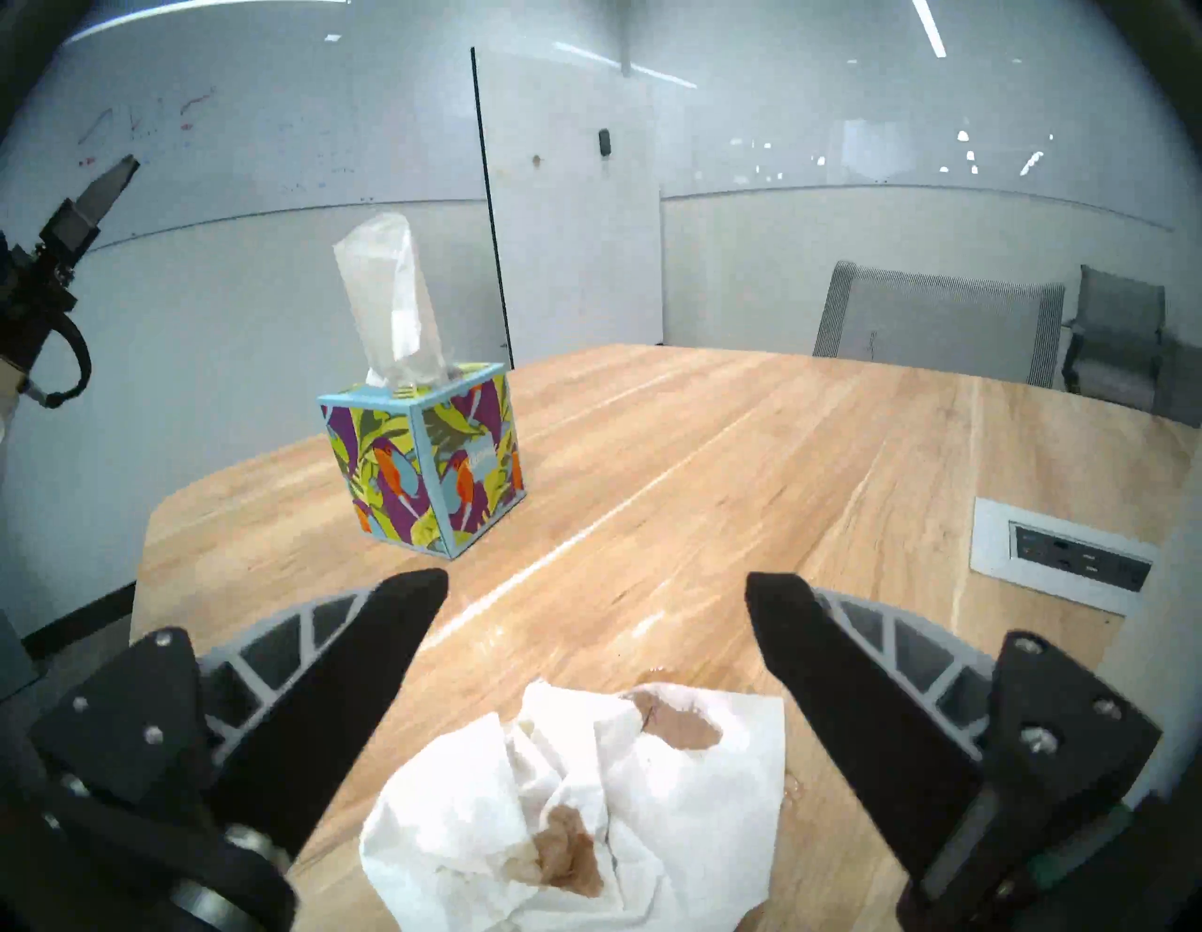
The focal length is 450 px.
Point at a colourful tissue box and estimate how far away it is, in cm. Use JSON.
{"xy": [427, 457], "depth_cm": 32.1}
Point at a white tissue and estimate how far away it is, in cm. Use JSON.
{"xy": [682, 823], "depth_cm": 16.4}
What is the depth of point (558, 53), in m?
2.183
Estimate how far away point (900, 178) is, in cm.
192.8
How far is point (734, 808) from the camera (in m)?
0.168
